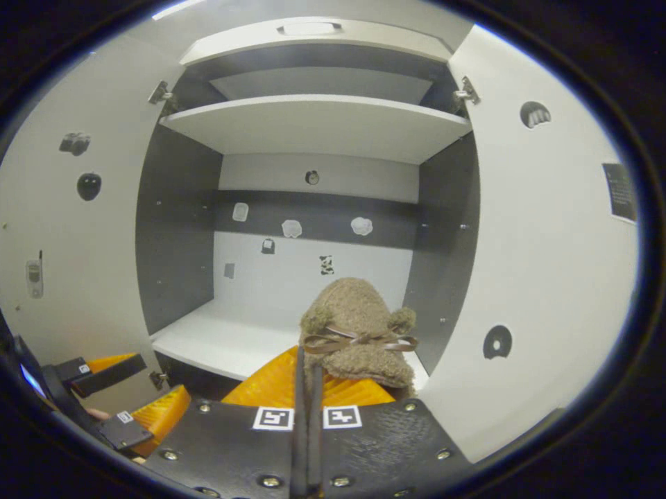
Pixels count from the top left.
- pixel (465, 394) range from camera: 16.0cm
- pixel (410, 152) range from camera: 40.4cm
- pixel (284, 89) range from camera: 37.5cm
- pixel (457, 180) range from camera: 30.0cm
